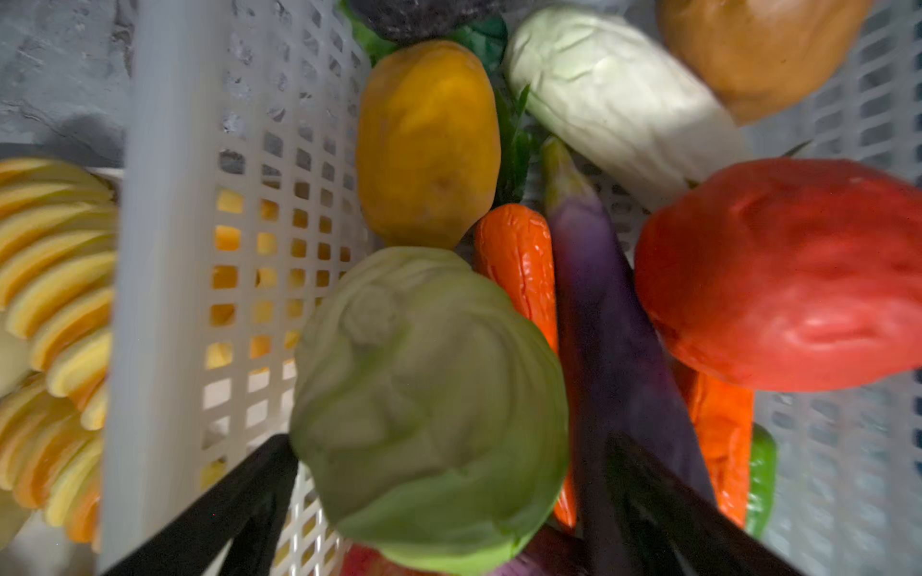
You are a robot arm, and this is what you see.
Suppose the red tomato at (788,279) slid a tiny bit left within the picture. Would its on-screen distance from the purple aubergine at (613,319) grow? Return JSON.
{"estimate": "no"}
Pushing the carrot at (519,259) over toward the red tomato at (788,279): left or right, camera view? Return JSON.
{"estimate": "right"}
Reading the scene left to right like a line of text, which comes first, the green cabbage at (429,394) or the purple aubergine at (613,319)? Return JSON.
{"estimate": "the green cabbage"}
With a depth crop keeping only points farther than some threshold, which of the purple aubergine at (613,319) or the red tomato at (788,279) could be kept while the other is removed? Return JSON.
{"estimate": "the purple aubergine"}
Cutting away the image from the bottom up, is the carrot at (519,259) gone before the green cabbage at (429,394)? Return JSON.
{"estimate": "no"}
